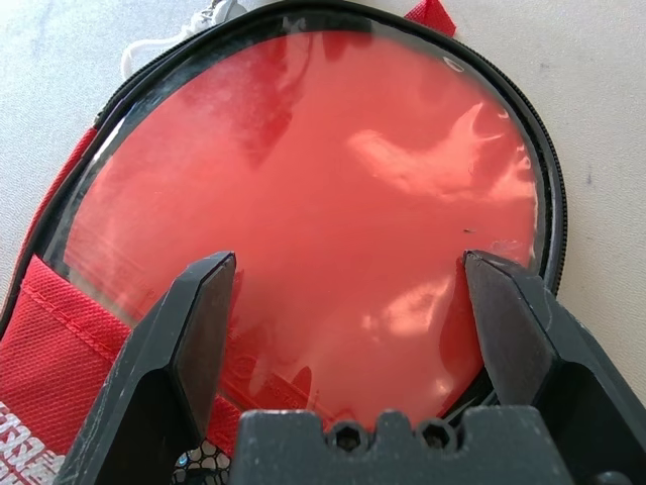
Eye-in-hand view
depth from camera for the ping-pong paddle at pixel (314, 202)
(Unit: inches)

5.6 inches.

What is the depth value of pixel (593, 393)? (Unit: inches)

2.8 inches.

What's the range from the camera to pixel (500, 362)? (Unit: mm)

96 millimeters.

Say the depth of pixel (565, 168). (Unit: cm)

14.5 centimeters.

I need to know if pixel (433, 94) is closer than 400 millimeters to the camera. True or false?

True.

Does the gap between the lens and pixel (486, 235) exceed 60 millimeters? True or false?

True.

